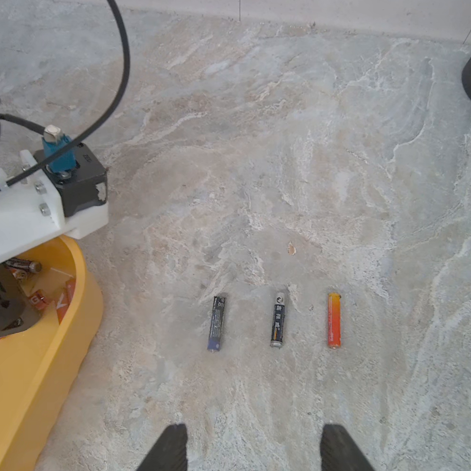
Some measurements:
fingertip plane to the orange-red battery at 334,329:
15 centimetres
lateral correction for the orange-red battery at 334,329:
right
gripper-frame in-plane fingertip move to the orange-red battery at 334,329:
right by 7 centimetres and down by 8 centimetres
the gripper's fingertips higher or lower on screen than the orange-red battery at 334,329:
lower
